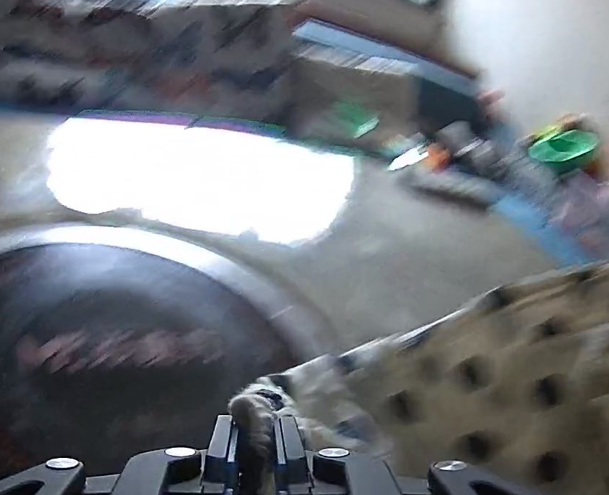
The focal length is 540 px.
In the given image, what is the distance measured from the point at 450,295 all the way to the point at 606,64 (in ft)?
7.541

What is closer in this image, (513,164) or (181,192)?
(181,192)

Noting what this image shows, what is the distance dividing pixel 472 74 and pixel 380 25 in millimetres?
585

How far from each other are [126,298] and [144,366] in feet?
0.198

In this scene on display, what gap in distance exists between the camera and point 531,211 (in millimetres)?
2152

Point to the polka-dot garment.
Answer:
(508, 368)

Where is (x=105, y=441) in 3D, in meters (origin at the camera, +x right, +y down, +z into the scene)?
(-0.093, 0.091, 0.230)

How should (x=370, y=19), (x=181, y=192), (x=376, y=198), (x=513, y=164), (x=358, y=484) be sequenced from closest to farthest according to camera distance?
(x=358, y=484) → (x=181, y=192) → (x=376, y=198) → (x=513, y=164) → (x=370, y=19)

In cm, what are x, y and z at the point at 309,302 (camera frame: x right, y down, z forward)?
(0.4, 4.0, 39.3)

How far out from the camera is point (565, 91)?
235.7 cm

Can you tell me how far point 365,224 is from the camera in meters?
0.557

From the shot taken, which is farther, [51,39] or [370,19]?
[370,19]

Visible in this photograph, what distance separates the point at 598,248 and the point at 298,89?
4.326 feet

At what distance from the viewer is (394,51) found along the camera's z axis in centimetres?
243.5

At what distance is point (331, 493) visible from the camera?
96mm

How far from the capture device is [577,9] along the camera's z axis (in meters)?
2.273

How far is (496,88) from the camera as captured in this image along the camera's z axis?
2.741 meters

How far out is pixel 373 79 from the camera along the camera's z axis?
2.126m
